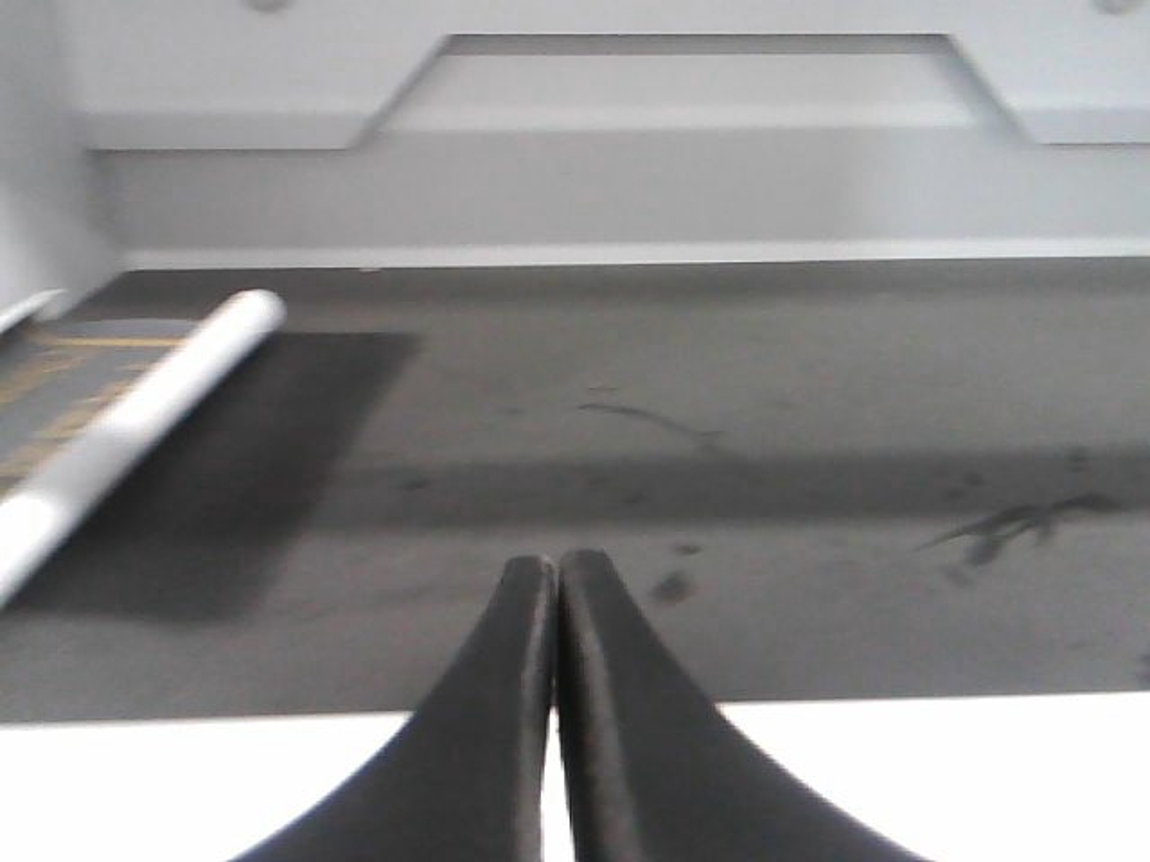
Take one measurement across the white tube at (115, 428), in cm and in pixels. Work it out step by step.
True size ≈ 3.4 cm
Endpoints: (100, 413), (142, 455)
Apparent size = √((142 - 100)² + (455 - 413)²) = 59 px
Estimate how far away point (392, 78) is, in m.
0.92
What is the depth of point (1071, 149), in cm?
99.3
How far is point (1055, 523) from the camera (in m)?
0.48
